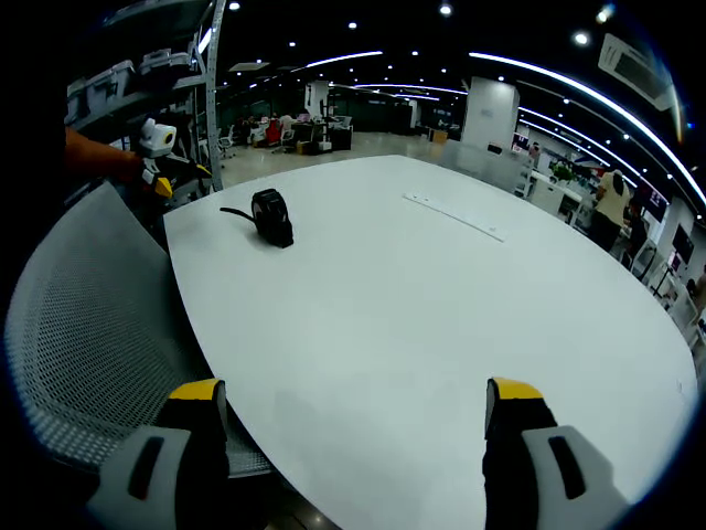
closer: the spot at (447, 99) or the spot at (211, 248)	the spot at (211, 248)
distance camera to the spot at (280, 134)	4.65 m
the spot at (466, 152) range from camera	1.07 m
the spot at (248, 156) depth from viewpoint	4.45 m
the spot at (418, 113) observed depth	5.41 m
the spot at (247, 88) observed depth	4.48 m
